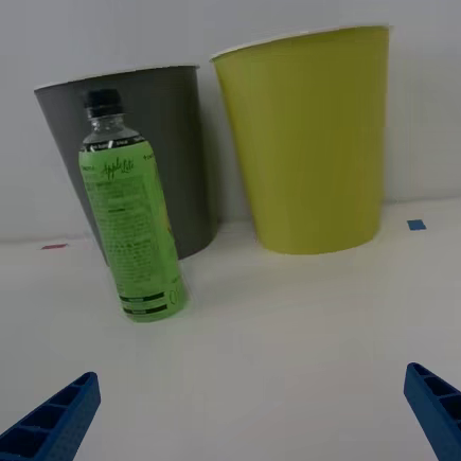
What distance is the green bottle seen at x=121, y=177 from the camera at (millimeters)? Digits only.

340

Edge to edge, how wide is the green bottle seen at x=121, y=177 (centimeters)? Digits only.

6.2

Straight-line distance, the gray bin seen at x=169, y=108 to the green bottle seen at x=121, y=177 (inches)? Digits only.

6.5

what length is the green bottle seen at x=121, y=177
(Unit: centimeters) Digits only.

20.4

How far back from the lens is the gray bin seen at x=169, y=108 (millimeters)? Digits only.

468

